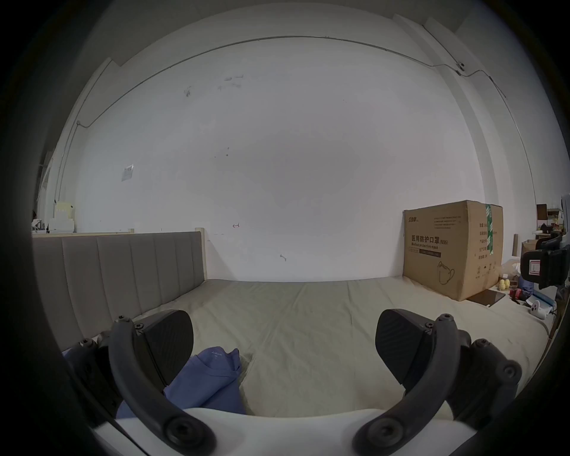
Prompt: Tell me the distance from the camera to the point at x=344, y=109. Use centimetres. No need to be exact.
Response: about 110 centimetres

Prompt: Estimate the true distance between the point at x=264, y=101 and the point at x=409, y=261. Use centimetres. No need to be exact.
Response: about 172 centimetres

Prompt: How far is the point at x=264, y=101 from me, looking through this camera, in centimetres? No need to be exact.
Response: about 115 centimetres

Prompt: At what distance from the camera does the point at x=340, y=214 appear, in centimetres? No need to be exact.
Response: about 112 centimetres

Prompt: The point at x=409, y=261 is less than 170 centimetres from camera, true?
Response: yes

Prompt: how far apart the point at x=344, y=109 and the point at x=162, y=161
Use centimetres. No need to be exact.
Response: about 167 centimetres

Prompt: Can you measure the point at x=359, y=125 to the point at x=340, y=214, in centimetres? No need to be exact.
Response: about 75 centimetres

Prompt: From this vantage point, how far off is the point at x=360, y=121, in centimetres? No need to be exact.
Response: about 110 centimetres

